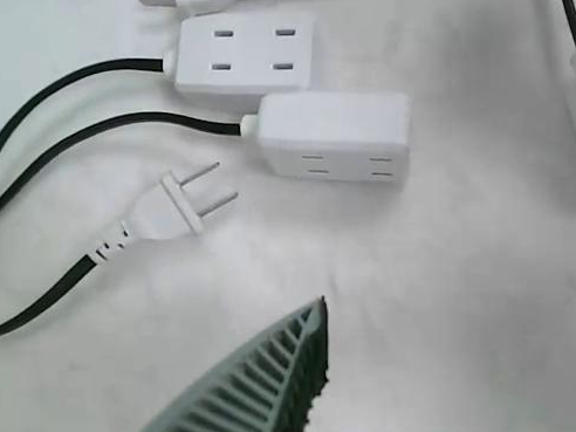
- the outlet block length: 1.8 inches.
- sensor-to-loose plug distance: 6.7 inches.
